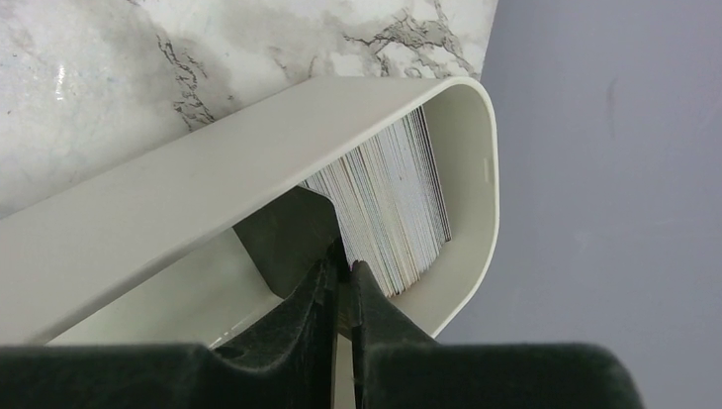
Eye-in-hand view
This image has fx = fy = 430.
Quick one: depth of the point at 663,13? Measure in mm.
266

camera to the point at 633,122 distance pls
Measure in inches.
10.8

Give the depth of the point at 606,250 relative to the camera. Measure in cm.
28.0

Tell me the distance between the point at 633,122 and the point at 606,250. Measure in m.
0.084

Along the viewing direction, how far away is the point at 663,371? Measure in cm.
25.6

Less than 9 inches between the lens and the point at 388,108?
Yes

